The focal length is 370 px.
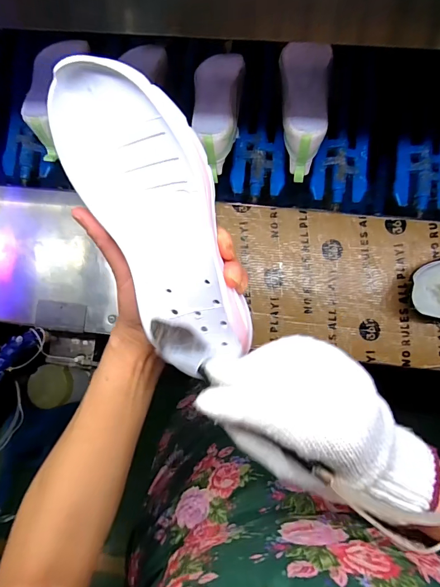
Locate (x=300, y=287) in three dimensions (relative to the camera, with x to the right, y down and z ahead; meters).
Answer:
(0.129, -0.010, 0.593)

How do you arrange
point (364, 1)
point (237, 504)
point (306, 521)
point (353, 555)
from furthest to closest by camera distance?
point (364, 1) > point (237, 504) > point (306, 521) > point (353, 555)

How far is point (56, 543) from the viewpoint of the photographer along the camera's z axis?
0.275 metres

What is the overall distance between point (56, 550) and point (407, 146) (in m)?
0.704

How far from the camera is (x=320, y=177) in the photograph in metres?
0.632

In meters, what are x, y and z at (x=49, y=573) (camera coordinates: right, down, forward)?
(-0.126, 0.206, 0.271)

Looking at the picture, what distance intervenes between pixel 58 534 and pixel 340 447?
0.739ft

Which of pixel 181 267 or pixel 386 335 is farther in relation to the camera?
pixel 386 335

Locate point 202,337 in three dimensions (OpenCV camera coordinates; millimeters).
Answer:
(-14, 36, 297)

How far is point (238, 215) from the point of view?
1.962ft

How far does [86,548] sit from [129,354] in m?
0.153

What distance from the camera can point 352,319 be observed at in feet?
1.932

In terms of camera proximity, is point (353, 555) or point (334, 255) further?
point (334, 255)

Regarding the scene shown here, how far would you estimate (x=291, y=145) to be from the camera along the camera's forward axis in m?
0.564

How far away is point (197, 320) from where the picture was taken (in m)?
0.298

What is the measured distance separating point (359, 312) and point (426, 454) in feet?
1.160

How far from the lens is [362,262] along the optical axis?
23.23 inches

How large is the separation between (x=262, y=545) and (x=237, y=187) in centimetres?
52.9

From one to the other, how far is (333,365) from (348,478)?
0.064m

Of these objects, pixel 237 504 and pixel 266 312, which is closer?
pixel 237 504

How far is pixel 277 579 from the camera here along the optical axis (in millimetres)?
192

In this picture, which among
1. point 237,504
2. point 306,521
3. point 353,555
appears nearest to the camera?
point 353,555

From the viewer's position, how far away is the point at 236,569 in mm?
205
